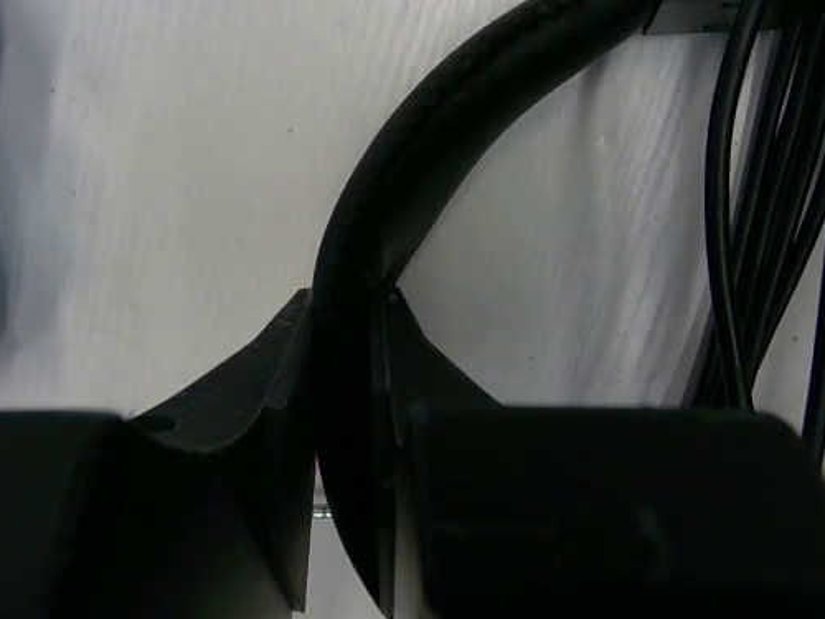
Query: Determine the left-right offset of the padded headband at pixel (548, 38) from the fingertips.
Result: 3.6 cm to the right
Query: What's the along-axis gap between the gripper tips and the padded headband at pixel (548, 38)?
Result: 1.3 cm
